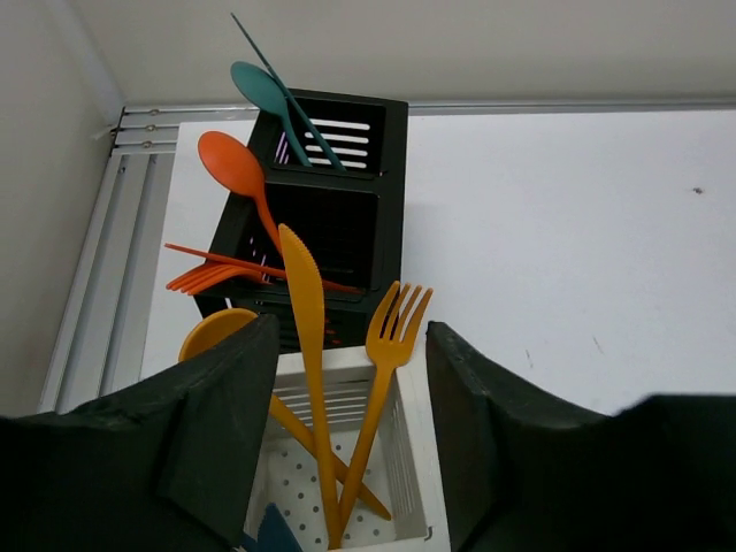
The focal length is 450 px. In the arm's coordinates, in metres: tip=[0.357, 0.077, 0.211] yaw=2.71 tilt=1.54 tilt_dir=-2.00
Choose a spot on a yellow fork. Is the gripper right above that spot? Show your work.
Yellow fork: at (378, 397)
Spot straight below the gripper: (343, 481)
Error right in the image ~ 0.015 m
Error up in the image ~ 0.008 m
Image right, in the arm's axes = (cos(yaw), sin(yaw)) = (cos(2.71), sin(2.71)) = (-0.908, 0.418)
Image up, in the arm's axes = (-sin(yaw), cos(yaw)) = (-0.418, -0.908)
Move = error right * image right + error up * image up = 0.015 * (-0.908, 0.418) + 0.008 * (-0.418, -0.908) = (-0.017, -0.001) m
Target = tip + move = (0.357, 0.077) + (-0.017, -0.001) = (0.340, 0.076) m
Length of the move = sqrt((-0.017)**2 + (-0.001)**2) = 0.017 m
Lined up (within 0.02 m)? 0.017 < 0.02, so yes
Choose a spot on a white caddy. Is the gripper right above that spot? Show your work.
White caddy: at (414, 466)
Spot straight below the gripper: (343, 481)
Error right in the image ~ 0.029 m
Error up in the image ~ -0.024 m, ignoring height (the point only appears above the landing spot because of the viewpoint)
Image right, in the arm's axes = (cos(yaw), sin(yaw)) = (cos(2.71), sin(2.71)) = (-0.908, 0.418)
Image up, in the arm's axes = (-sin(yaw), cos(yaw)) = (-0.418, -0.908)
Move = error right * image right + error up * image up = 0.029 * (-0.908, 0.418) + (-0.024) * (-0.418, -0.908) = (-0.016, 0.034) m
Target = tip + move = (0.357, 0.077) + (-0.016, 0.034) = (0.341, 0.111) m
Length of the move = sqrt((-0.016)**2 + 0.034**2) = 0.038 m
Lined up (within 0.02 m)? 0.038 >= 0.02, so no
